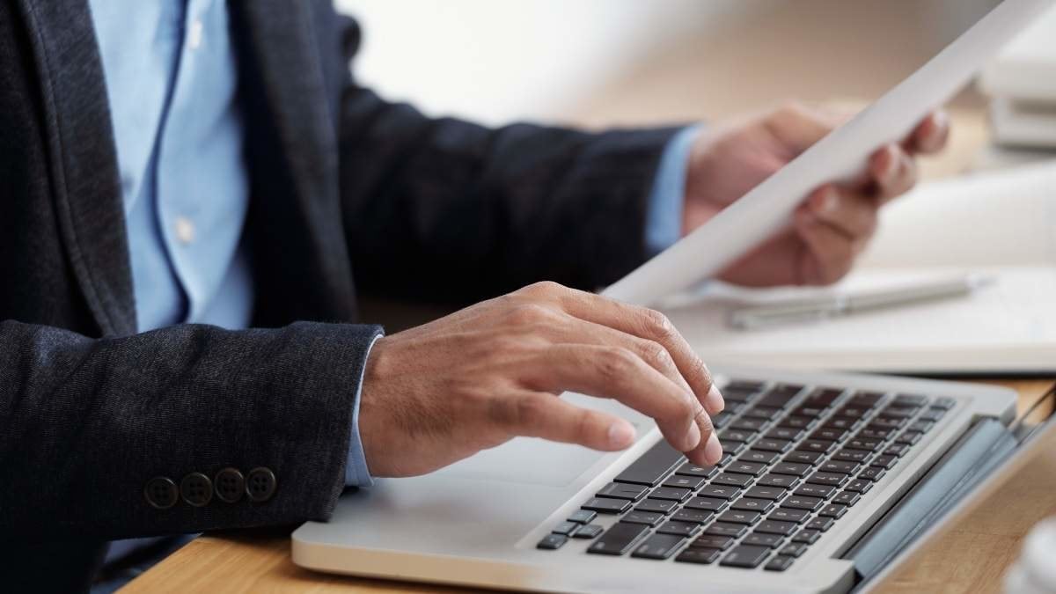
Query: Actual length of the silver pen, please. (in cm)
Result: 14.9 centimetres.
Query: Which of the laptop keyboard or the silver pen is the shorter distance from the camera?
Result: The laptop keyboard.
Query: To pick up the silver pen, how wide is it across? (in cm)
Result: 0.9 centimetres.
